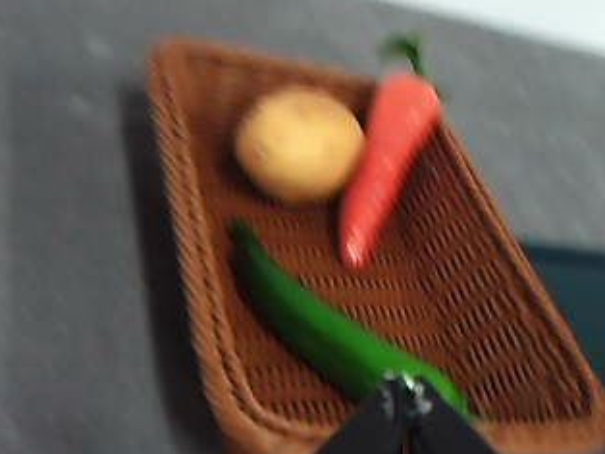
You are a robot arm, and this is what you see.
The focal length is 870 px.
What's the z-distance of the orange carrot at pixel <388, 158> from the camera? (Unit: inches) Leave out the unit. 20.2
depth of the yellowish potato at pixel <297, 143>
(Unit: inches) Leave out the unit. 18.7
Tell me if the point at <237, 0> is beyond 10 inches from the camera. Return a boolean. True
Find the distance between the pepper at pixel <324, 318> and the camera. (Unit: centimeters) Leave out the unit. 41.4
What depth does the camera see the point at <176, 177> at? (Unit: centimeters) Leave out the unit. 42.0
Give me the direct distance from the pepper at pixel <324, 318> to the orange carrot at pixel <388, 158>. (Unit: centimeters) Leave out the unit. 13.7
